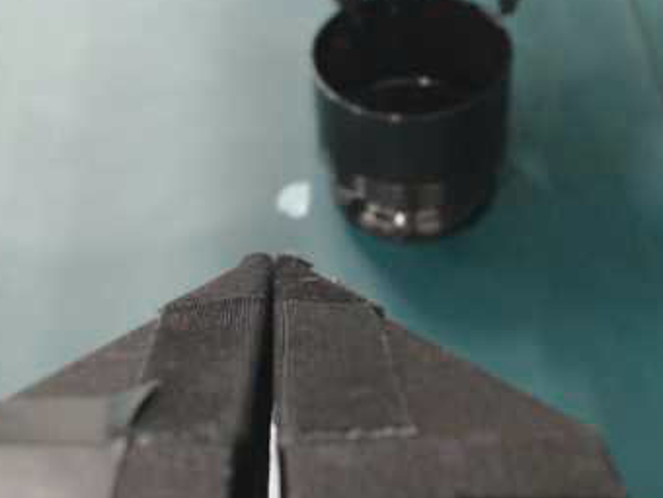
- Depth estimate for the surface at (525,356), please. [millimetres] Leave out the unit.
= 434
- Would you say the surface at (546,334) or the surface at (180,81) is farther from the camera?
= surface at (180,81)
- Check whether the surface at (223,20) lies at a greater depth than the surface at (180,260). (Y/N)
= Y
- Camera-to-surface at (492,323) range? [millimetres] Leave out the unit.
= 445
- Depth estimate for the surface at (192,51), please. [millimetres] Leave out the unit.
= 554
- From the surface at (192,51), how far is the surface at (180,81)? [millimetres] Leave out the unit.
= 19
